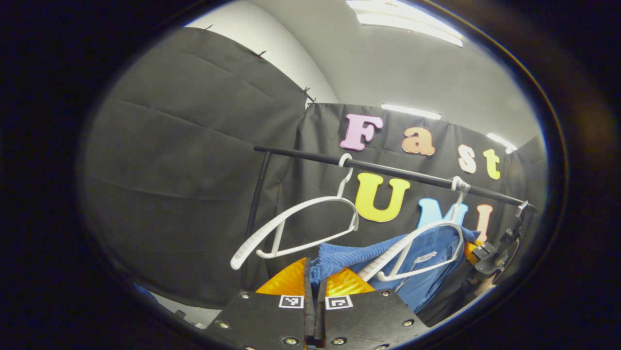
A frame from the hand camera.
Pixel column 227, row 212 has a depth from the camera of 74.1 centimetres.
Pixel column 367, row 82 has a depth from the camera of 188.0 centimetres.
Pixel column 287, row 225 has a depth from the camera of 89.0 centimetres.
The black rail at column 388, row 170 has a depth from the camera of 25.4 centimetres.
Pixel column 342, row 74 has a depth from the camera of 184.5 centimetres.
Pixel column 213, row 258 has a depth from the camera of 64.0 centimetres.
